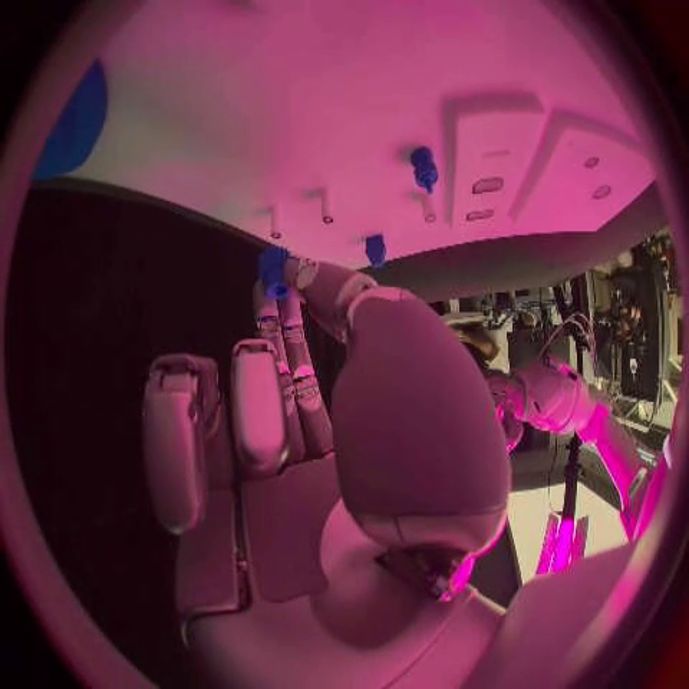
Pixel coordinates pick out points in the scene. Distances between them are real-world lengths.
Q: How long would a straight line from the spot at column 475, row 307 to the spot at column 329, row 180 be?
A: About 63.9 inches.
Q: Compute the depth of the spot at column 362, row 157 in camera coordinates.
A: About 3.7 inches.
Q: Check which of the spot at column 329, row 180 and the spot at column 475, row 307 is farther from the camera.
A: The spot at column 475, row 307.
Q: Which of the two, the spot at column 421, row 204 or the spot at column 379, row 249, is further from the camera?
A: The spot at column 379, row 249.
